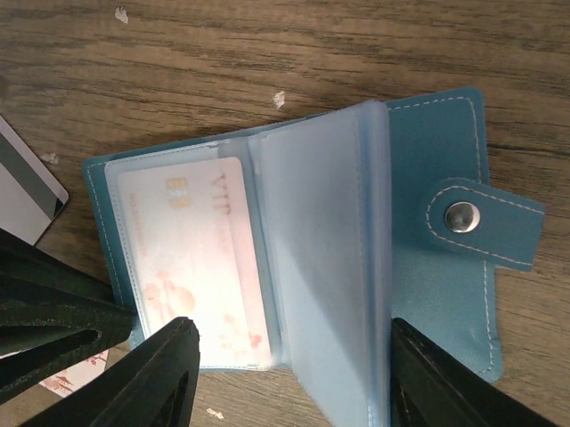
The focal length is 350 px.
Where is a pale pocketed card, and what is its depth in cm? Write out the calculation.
Location: (191, 253)
Opposite edges: (176, 165), (207, 365)
Size in the image = √((207 - 176)² + (365 - 165)²) = 202 px
True size ≈ 8.6 cm
Distance from the camera = focal length · true size / size in the image = 350 · 8.6 / 202 = 14.9 cm
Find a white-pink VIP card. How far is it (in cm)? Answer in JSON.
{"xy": [72, 378], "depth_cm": 19.2}
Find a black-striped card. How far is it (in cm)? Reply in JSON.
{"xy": [32, 196], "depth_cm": 17.2}
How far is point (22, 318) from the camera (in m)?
0.12
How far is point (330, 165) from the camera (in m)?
0.10
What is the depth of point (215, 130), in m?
0.14
